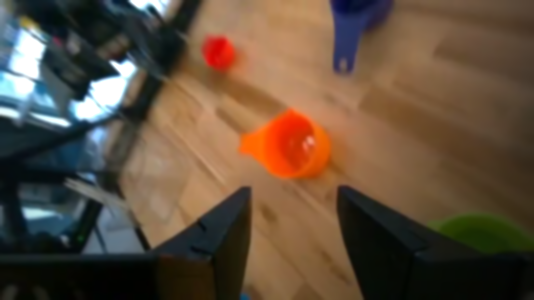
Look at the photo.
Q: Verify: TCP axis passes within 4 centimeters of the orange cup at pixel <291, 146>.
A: no
